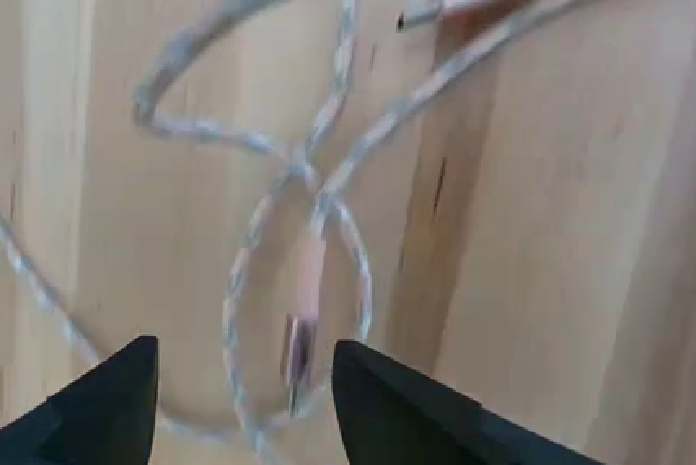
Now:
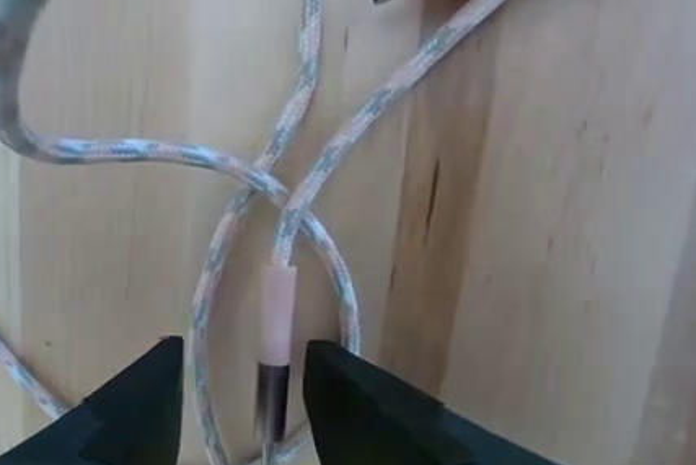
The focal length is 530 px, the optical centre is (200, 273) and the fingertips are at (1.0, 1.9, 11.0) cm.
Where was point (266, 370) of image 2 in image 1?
[293, 324]
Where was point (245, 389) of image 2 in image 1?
[273, 346]
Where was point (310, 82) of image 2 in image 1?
[342, 89]
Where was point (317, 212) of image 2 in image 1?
[344, 199]
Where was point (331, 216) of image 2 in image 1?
[355, 203]
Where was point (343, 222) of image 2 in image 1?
[363, 210]
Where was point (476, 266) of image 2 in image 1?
[473, 254]
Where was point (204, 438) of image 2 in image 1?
[233, 392]
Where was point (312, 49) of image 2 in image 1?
[344, 63]
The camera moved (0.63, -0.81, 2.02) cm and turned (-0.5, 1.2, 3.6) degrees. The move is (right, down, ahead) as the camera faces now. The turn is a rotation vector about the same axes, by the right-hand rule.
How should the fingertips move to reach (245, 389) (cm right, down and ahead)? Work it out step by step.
Match in image 1: (273, 346)
Lens distortion: small
Without the rotation = (273, 346) rotated by (0.5, -1.2, -3.6) degrees = (266, 337)
Disparity in y = 337 - 389 = -52 px
Pixels from centre = 337 - 273 = 64 px
Depth = (focal length * move down - pixels from centre * move ahead) / disparity = (530 * (-0.81) - 64 * 2.02) / (-52) = (-429.3 - 129.28) / (-52) = -558.58 / (-52) = 10.7 cm
Right of the camera = (x - centre x) * depth / focal length = (245 - 200) * 10.7 / 530 = 0.9 cm
Down from the camera = (y - centre y) * depth / focal length = (389 - 273) * 10.7 / 530 = 2.3 cm
Offset = (right, down, depth) - fingertips = (0.9, 2.3, 10.7) - (1.0, 1.9, 11.0) = (-0.1, 0.4, -0.3) cm
Between the fingers? yes
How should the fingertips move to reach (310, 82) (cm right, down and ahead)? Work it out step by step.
Match in image 1: (342, 89)
Lens distortion: small
Without the rotation = (342, 89) rotated by (0.5, -1.2, -3.6) degrees = (319, 77)
Disparity in x = 319 - 310 = 9 px, too small to triangulate
Depth ≈ 9.9 cm
Right of the camera = (x - centre x) * depth / focal length = (310 - 200) * 9.9 / 530 = 2.1 cm
Down from the camera = (y - centre y) * depth / focal length = (82 - 273) * 9.9 / 530 = -3.6 cm
Offset = (right, down, depth) - fingertips = (2.1, -3.6, 9.9) - (1.0, 1.9, 11.0) = (1.1, -5.5, -1.1) cm
Between the fingers? no
